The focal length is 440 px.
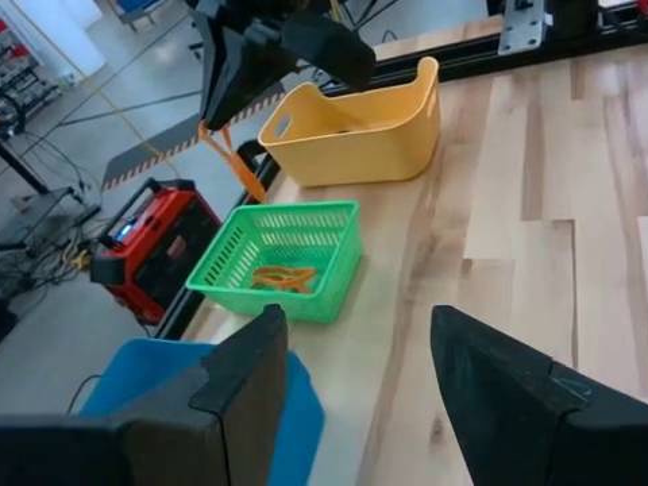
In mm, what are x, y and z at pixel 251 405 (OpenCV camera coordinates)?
(-12, 27, 71)

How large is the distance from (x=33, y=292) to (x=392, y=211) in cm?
262.4

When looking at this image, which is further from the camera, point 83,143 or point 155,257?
point 83,143

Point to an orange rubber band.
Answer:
(239,170)

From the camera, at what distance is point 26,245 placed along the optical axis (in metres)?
2.702

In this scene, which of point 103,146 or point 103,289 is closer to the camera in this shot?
point 103,289

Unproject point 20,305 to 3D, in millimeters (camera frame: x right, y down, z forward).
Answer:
(-1670, 346, 2371)

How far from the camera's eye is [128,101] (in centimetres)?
427.4

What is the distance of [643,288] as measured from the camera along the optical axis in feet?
1.007

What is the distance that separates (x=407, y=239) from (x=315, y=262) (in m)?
0.097

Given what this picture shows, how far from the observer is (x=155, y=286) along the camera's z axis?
1.644 m

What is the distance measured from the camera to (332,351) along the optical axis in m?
0.370

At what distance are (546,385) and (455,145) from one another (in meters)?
0.472

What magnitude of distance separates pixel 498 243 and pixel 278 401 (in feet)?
1.096

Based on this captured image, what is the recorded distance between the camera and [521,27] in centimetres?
58.0

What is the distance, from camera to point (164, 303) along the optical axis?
167.9 cm

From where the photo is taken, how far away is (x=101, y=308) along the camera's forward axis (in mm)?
2050

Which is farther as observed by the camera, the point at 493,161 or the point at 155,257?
the point at 155,257
